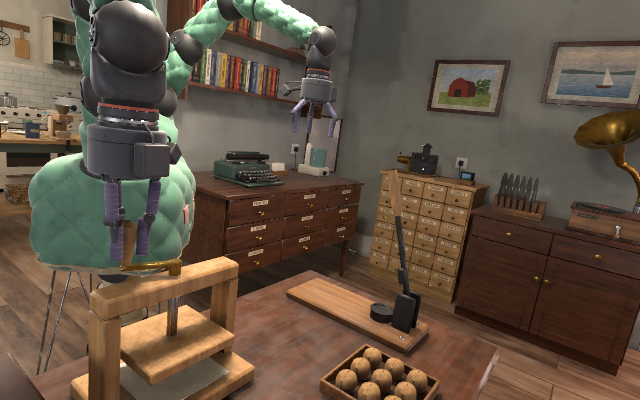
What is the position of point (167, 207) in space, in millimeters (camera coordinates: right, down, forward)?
(-371, 18, 913)

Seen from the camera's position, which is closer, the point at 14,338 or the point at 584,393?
the point at 14,338

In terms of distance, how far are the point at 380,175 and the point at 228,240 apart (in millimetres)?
1870

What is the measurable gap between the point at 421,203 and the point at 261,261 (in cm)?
130.0

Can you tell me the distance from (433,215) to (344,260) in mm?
767

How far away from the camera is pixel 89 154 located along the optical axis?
0.413m

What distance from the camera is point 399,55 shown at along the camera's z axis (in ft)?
10.460

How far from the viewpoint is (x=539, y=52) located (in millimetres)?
2591

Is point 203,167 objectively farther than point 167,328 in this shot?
Yes

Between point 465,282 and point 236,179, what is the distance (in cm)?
163.8

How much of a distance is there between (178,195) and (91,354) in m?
0.538

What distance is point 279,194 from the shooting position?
82.42 inches

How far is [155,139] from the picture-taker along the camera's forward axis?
0.426m

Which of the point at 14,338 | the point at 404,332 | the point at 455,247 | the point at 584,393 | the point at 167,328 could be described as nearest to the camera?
the point at 167,328

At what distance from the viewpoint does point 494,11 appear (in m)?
2.733

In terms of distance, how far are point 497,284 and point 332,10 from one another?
2.463 m

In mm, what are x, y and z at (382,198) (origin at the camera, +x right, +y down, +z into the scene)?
(491, -12, 2948)

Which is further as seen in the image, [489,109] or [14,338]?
[489,109]

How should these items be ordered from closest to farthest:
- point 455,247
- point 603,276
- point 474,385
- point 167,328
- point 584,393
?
point 167,328 < point 474,385 < point 584,393 < point 603,276 < point 455,247

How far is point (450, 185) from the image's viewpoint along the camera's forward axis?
261.9 cm

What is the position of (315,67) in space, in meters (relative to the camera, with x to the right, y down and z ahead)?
(-0.012, -0.347, 0.982)

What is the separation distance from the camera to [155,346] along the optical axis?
0.496m

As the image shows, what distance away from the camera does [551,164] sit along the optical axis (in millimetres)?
2607
